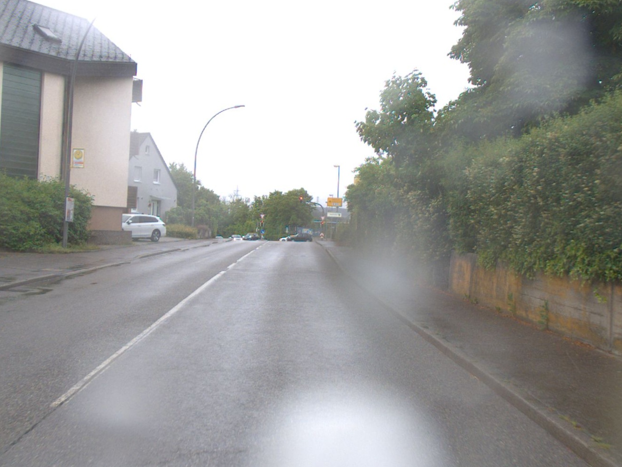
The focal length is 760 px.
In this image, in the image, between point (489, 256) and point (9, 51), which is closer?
point (489, 256)

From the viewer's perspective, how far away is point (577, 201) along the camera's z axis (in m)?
9.55

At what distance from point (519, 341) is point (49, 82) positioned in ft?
92.6

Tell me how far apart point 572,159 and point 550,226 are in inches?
57.1

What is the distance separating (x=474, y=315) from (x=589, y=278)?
2.72 m

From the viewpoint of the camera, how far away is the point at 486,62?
741 inches

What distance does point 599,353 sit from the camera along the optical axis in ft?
28.2

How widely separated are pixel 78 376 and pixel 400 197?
1468 cm

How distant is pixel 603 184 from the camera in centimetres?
874

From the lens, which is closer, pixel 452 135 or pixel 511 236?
pixel 511 236

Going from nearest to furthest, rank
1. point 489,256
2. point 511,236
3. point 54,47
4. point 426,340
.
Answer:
point 426,340, point 511,236, point 489,256, point 54,47

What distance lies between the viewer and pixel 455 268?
16.1 m

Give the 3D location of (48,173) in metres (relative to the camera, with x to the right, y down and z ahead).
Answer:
(-11.50, -2.50, 32.98)

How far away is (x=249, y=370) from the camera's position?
25.5 feet

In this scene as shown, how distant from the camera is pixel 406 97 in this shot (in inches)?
739

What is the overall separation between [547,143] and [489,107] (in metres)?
6.75

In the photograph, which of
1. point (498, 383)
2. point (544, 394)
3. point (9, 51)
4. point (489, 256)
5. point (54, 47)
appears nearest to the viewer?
point (544, 394)

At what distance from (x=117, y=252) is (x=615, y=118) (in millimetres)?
24020

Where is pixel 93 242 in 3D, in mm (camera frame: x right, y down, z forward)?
(-8997, 344, 31339)

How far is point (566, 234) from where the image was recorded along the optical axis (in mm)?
10131

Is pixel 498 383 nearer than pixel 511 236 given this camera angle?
Yes

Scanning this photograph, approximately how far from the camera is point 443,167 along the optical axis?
1659 cm

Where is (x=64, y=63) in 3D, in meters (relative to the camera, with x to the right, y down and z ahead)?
(-10.90, -7.14, 33.20)
